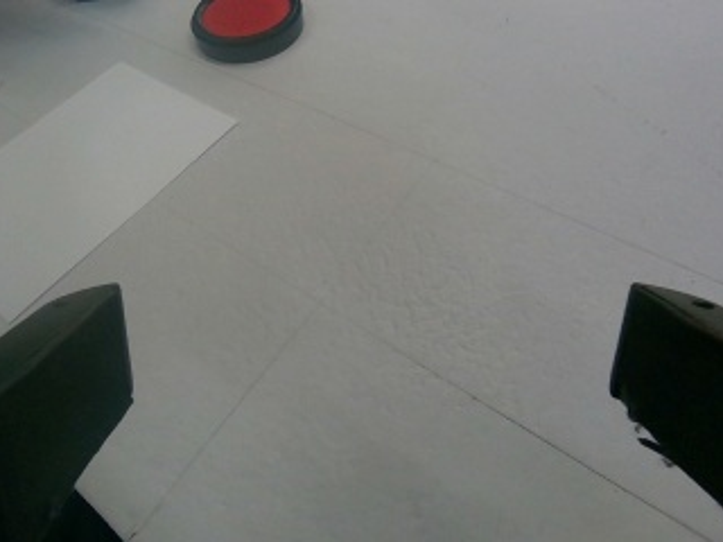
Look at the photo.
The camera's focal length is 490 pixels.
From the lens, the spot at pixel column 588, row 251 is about 207 millimetres away.
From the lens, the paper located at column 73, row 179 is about 243 millimetres away.
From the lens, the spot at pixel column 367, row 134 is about 249 millimetres away.
